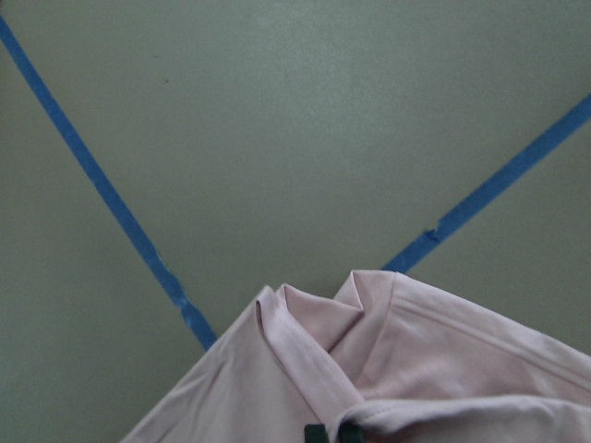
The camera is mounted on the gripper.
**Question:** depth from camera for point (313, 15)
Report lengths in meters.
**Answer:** 0.27

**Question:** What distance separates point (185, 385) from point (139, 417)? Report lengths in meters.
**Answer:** 0.03

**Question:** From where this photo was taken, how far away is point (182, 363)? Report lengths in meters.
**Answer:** 0.24

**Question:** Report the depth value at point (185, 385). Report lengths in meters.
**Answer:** 0.23

